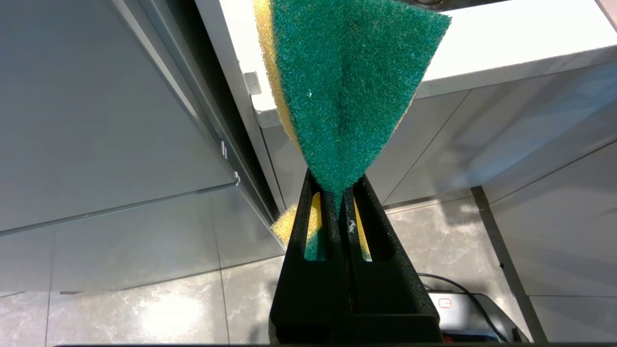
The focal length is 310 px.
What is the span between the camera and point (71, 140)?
246mm

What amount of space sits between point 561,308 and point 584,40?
0.797 meters

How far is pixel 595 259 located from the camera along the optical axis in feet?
2.331

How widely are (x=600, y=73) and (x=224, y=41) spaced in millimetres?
557

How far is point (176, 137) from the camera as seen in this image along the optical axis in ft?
0.893

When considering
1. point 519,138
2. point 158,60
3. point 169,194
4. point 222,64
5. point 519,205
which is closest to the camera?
point 158,60

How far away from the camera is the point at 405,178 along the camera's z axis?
0.807 meters

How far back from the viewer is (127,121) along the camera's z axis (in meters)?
0.239

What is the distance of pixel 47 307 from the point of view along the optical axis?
104.8 cm

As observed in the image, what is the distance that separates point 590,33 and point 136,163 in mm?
547

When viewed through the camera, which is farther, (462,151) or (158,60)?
(462,151)

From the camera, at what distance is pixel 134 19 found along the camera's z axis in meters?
0.173

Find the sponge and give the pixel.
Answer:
[347, 96]

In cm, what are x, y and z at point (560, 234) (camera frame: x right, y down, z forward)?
(64.7, 15.1, 79.6)

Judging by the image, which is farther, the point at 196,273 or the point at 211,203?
the point at 196,273

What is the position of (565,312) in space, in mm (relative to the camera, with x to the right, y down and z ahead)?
(702, 373, 846)

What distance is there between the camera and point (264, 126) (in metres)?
0.399

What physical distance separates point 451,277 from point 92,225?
1.078m
